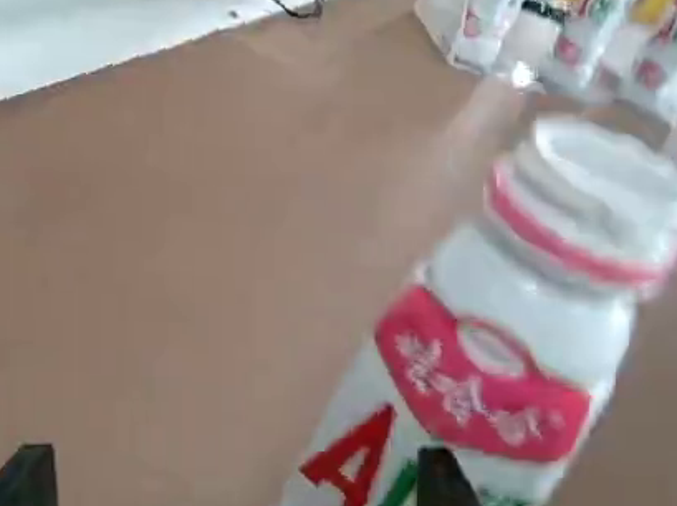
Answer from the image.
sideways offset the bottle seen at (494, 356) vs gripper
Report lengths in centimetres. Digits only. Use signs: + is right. +5.7
